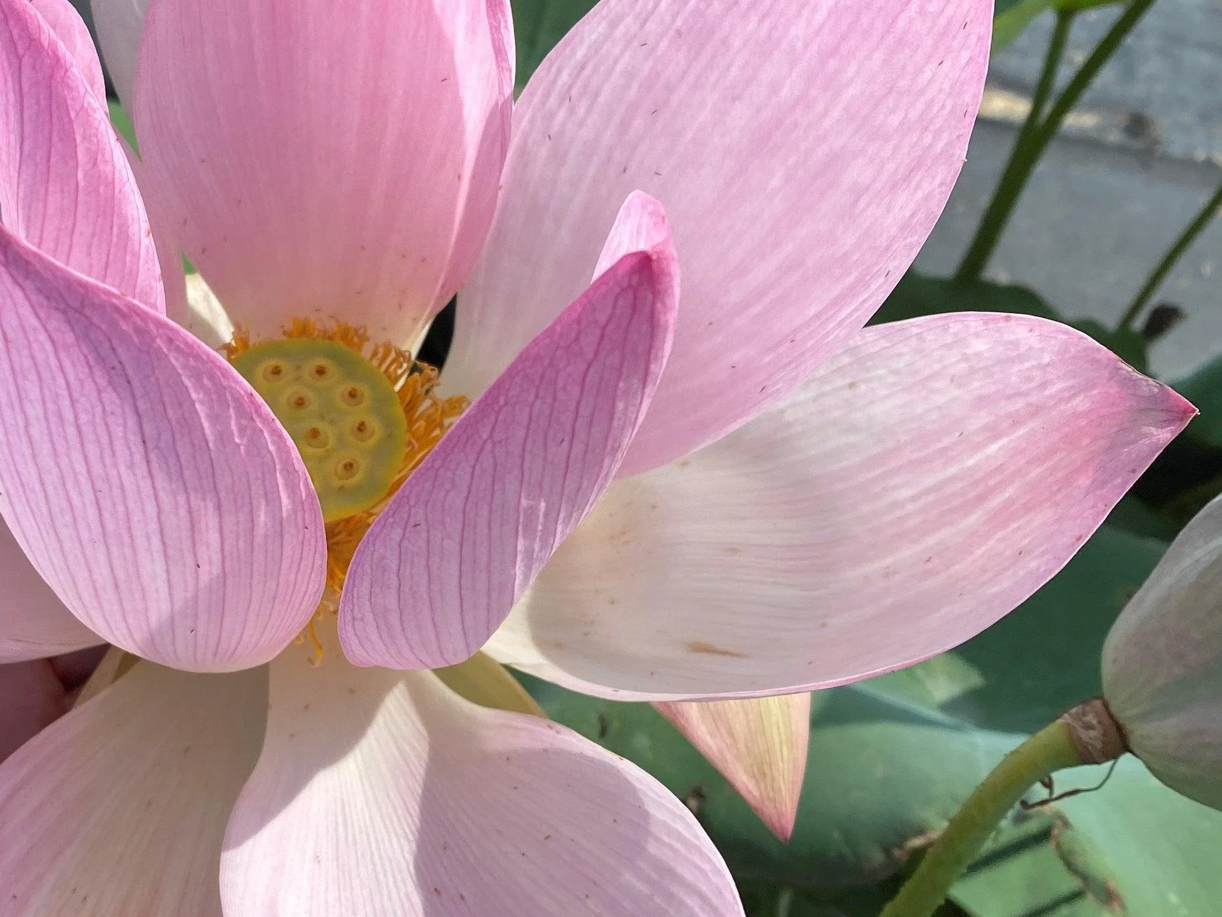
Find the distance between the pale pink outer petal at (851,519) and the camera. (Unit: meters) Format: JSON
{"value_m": 0.327}
